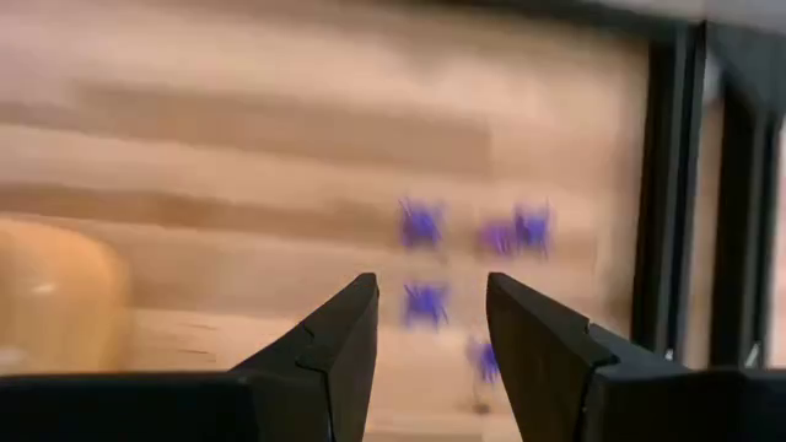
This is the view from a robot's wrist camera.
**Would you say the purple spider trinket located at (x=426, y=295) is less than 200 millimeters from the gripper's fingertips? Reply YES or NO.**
YES

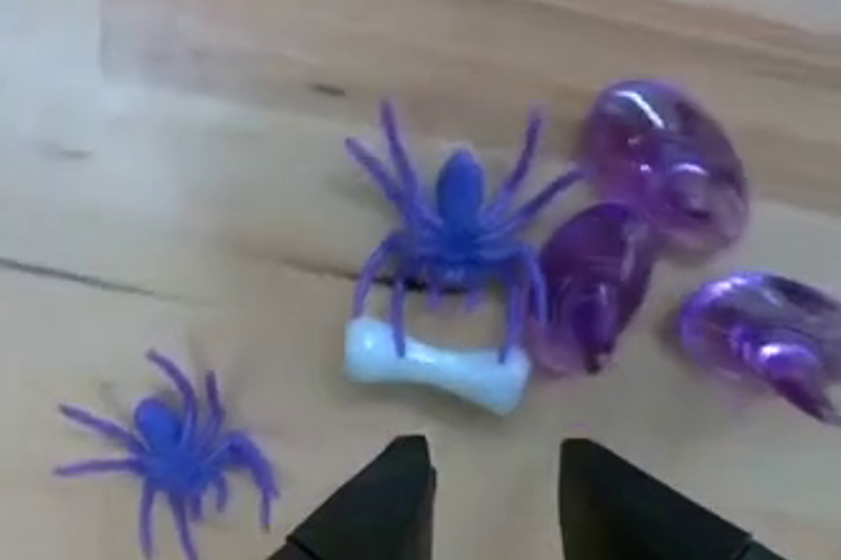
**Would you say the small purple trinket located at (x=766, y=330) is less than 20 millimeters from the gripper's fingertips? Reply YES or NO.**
NO

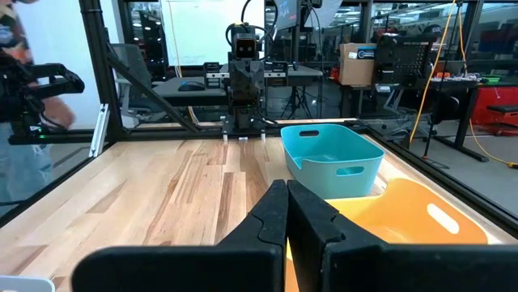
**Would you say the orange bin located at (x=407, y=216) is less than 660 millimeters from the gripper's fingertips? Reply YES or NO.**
YES

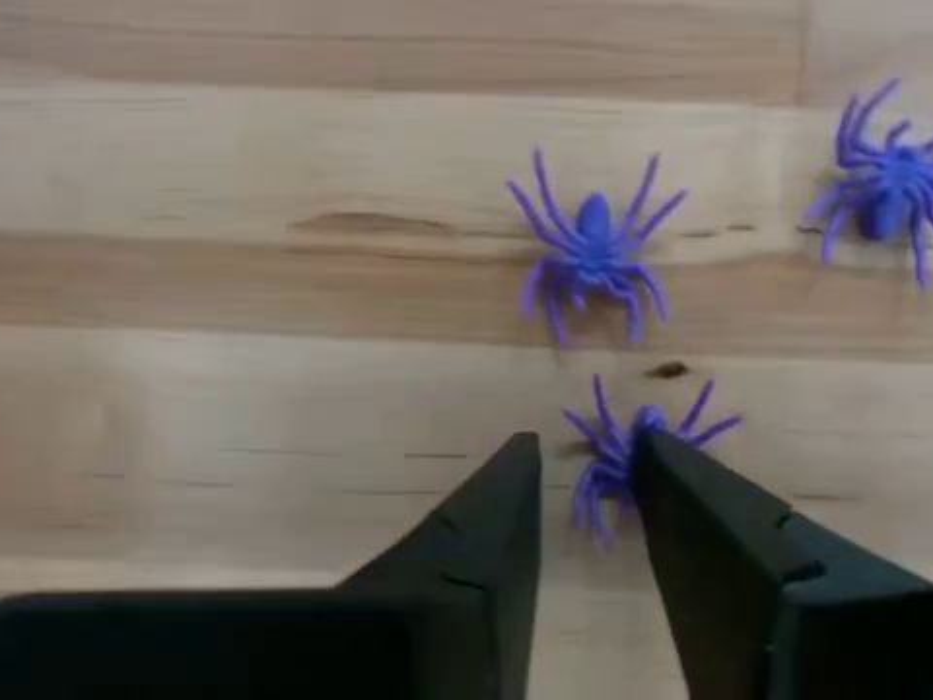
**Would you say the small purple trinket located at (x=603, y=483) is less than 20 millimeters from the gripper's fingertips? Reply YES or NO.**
YES

